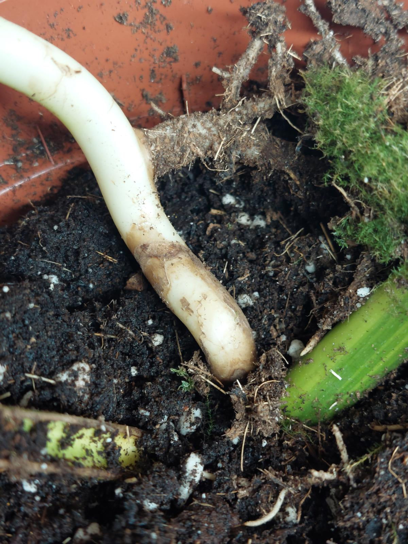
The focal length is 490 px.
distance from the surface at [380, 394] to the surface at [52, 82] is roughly 0.14 meters
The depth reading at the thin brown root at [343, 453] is 0.15 meters.
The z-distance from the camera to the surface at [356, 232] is 0.17 meters.
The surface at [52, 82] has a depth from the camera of 0.15 meters.
